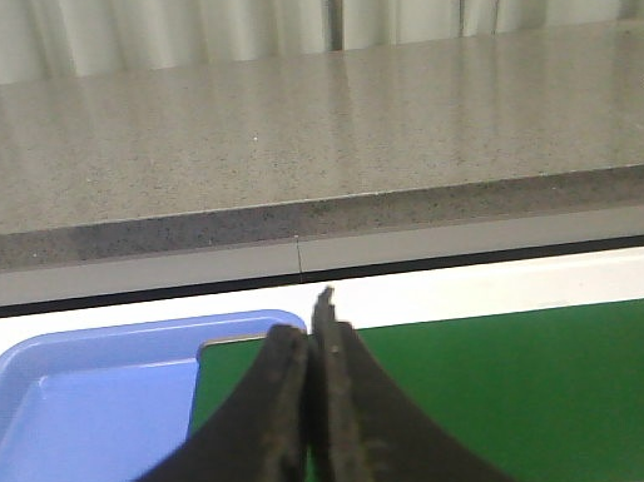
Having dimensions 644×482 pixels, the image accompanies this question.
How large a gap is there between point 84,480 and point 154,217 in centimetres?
24.3

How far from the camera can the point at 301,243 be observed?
2.037 feet

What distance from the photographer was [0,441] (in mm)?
473

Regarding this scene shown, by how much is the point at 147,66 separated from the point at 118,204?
0.60 meters

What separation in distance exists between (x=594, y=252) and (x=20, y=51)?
1008mm

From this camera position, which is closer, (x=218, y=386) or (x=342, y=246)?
(x=218, y=386)

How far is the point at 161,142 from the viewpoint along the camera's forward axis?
0.78m

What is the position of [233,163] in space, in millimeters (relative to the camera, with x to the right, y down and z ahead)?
(-101, -88, 699)

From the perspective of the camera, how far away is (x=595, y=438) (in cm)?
35.5

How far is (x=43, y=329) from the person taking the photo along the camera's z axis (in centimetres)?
60.6

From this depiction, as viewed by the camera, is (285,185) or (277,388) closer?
(277,388)

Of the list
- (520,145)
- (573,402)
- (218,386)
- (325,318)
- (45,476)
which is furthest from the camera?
(520,145)

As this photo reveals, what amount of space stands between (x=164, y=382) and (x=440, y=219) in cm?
30.3

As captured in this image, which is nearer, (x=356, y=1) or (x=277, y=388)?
(x=277, y=388)

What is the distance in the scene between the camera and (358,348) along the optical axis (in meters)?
0.10

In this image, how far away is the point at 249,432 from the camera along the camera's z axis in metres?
0.07

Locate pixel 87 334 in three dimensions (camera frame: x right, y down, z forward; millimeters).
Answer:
(-202, 81, 533)

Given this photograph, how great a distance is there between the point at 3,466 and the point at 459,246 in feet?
1.46

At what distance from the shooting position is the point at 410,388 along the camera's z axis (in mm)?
397

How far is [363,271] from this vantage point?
0.65 m

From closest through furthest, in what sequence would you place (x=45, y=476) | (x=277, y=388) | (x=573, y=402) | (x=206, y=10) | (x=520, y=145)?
(x=277, y=388) → (x=573, y=402) → (x=45, y=476) → (x=520, y=145) → (x=206, y=10)

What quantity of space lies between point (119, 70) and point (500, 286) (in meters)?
0.84

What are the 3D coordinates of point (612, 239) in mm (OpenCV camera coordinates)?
(300, -2, 652)
